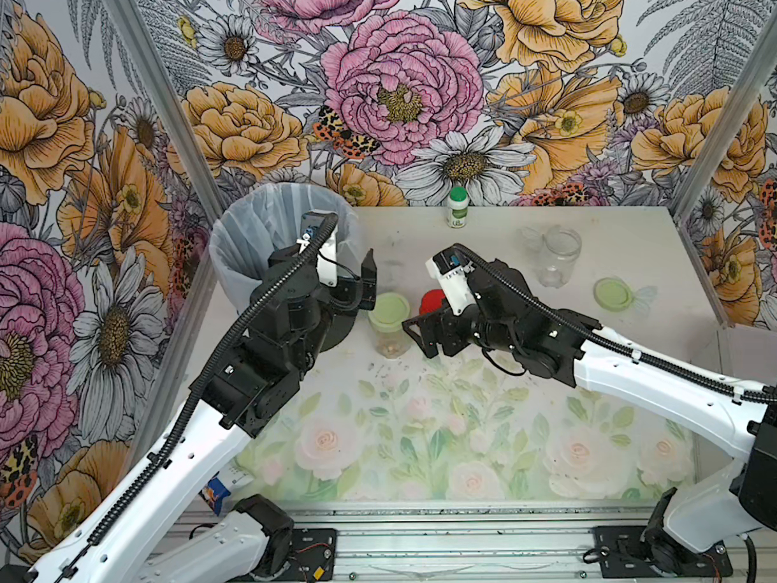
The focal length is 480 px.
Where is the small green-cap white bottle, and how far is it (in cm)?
(457, 215), 116.7 cm
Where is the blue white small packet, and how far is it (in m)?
(213, 492), 0.786 m
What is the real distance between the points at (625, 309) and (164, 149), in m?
1.049
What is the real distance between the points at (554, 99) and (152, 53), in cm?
81.3
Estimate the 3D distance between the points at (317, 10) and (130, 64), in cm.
37.0
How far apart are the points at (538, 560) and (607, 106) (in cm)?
87.7
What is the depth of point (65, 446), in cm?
74.8
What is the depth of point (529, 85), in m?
1.009
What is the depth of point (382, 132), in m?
1.096
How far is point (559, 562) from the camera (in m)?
0.747
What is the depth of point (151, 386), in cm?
98.5
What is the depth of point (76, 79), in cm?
77.3
